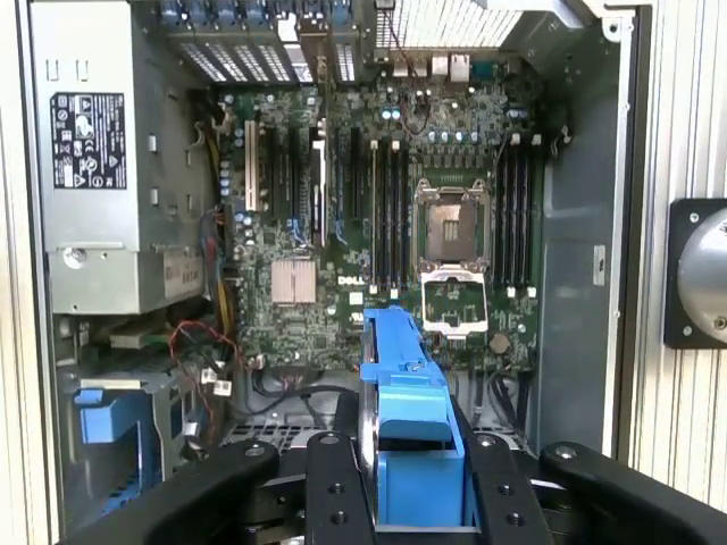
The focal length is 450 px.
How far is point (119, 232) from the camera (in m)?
0.305
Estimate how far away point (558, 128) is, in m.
0.407
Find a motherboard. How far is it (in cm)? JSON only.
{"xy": [387, 192], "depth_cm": 43.9}
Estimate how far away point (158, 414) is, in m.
0.333
